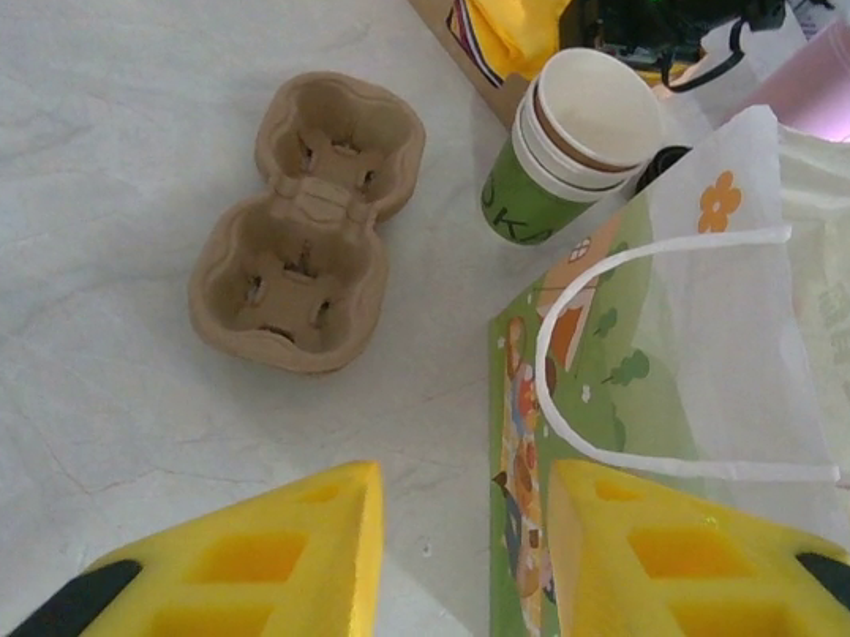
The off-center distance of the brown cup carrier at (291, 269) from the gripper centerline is 11.1cm to the left.
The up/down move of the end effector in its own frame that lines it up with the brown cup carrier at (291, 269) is 11.2cm down.
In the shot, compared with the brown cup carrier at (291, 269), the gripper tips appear lower.
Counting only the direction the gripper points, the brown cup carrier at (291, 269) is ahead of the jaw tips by 29.5cm.
